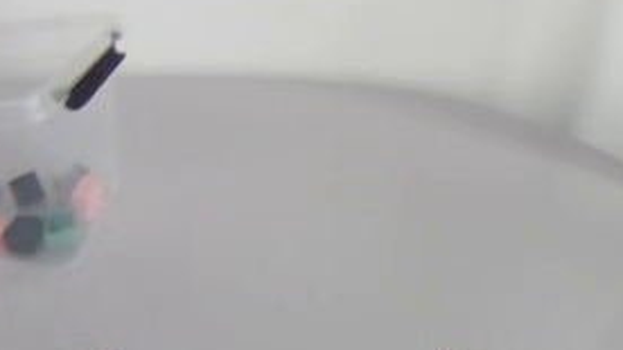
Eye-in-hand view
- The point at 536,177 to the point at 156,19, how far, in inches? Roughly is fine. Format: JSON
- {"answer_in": 22}
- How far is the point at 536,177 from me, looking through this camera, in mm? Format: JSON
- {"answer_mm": 588}
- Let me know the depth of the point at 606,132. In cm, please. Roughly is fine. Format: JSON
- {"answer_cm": 77}
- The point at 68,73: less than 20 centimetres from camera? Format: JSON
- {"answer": false}
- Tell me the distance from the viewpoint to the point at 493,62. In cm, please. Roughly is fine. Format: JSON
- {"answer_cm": 72}
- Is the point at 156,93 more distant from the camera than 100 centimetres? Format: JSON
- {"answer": false}
